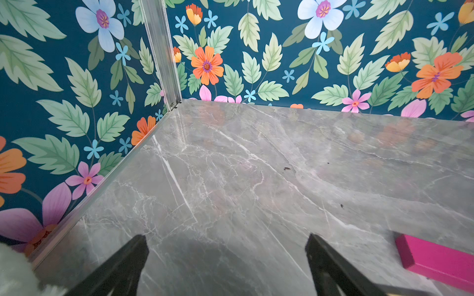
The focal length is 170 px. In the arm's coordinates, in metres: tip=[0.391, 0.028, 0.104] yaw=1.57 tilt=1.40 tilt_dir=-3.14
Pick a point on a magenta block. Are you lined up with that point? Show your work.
Magenta block: pixel (415, 249)
Where the gripper would land if lowered vertically: (232, 294)
Error right in the image ≈ 0.178 m
Error up in the image ≈ 0.028 m
Image right, in the arm's axes = (cos(yaw), sin(yaw)) = (cos(1.57), sin(1.57)) = (0.001, 1.000)
Image up, in the arm's axes = (-sin(yaw), cos(yaw)) = (-1.000, 0.001)
Move = error right * image right + error up * image up = 0.178 * (0.001, 1.000) + 0.028 * (-1.000, 0.001) = (-0.028, 0.178) m
Goal = tip + move = (0.391, 0.028) + (-0.028, 0.178) = (0.363, 0.206) m
Length of the move = sqrt((-0.028)^2 + 0.178^2) = 0.180 m
Lined up (within 0.02 m)? 0.180 >= 0.02, so no
